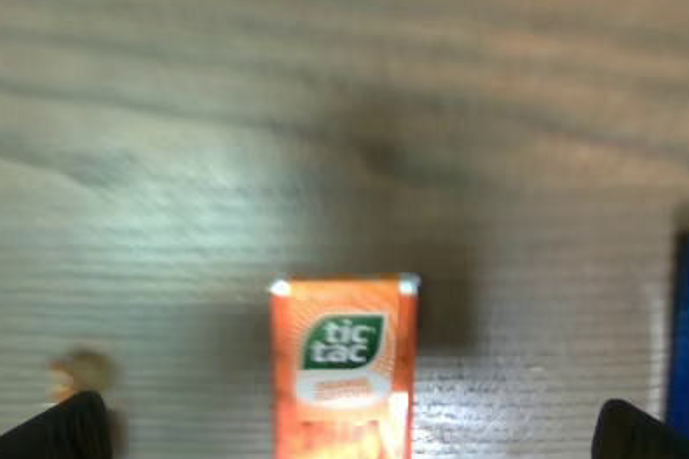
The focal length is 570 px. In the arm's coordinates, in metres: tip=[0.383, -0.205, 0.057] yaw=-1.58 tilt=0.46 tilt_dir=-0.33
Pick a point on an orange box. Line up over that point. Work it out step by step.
Orange box: at (342, 320)
Going straight down, the gripper lands at: (324, 358)
Error right in the picture ≈ 0.005 m
Error up in the picture ≈ 0.009 m
Picture right, in the arm's axes = (cos(yaw), sin(yaw)) = (cos(-1.58), sin(-1.58)) = (-0.009, -1.000)
Picture up, in the arm's axes = (-sin(yaw), cos(yaw)) = (1.000, -0.009)
Move = error right * picture right + error up * picture up = 0.005 * (-0.009, -1.000) + 0.009 * (1.000, -0.009) = (0.009, -0.005) m
Goal = tip + move = (0.383, -0.205) + (0.009, -0.005) = (0.392, -0.210) m
Length of the move = sqrt(0.009^2 + (-0.005)^2) = 0.010 m
Lined up before the move (within 0.02 m)? 0.010 < 0.02, so yes
